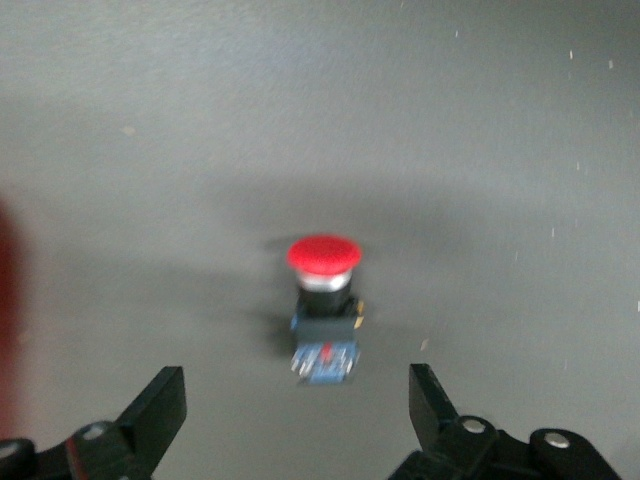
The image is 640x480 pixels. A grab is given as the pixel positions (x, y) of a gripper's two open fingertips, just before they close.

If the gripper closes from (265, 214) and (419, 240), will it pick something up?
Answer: No

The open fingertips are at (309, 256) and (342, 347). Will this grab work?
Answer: No

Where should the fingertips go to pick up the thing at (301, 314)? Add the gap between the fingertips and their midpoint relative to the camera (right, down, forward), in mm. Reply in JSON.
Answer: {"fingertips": [[273, 305], [379, 302]], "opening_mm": 62, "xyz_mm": [2, 35, 226]}

